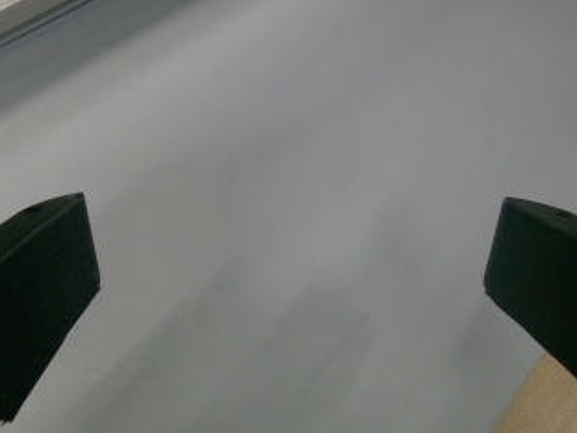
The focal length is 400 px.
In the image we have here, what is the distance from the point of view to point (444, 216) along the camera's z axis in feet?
0.492

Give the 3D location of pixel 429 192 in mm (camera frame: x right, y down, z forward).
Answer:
(53, -9, 155)

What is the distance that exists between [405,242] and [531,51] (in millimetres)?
125

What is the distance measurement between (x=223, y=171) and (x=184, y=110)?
0.122 ft

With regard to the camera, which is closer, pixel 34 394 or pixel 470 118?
pixel 34 394

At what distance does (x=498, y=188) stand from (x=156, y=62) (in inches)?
6.13

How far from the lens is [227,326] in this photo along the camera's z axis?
4.96 inches

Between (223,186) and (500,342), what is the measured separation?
0.106m

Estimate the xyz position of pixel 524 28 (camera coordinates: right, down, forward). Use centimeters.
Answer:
(11.5, -9.2, 20.4)

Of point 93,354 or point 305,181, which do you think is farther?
point 305,181

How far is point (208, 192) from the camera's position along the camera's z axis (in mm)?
150

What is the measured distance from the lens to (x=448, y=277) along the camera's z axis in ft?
0.453

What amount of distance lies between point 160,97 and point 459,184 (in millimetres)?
128

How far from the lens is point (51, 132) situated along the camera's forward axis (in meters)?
0.161

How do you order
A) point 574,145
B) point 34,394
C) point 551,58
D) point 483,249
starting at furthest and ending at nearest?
point 551,58 → point 574,145 → point 483,249 → point 34,394

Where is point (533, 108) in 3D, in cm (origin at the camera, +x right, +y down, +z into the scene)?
(10.4, -4.6, 17.8)

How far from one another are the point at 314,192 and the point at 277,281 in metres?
0.038

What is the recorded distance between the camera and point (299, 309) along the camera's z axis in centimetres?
13.0

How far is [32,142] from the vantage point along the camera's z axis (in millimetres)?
159

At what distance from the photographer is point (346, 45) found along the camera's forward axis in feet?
0.636

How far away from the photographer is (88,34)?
192mm

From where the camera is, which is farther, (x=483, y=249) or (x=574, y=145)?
(x=574, y=145)

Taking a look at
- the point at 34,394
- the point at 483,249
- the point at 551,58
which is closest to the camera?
the point at 34,394
